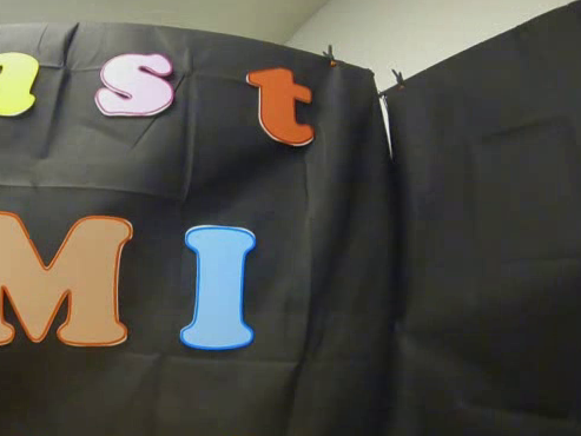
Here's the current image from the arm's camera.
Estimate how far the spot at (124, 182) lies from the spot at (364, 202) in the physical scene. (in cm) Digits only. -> 58.4
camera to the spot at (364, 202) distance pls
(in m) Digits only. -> 1.000
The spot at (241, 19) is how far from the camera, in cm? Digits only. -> 195.6
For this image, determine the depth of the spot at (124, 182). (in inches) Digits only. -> 30.0
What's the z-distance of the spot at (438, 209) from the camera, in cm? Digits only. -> 97.5
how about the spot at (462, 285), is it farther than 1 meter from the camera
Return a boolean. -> False
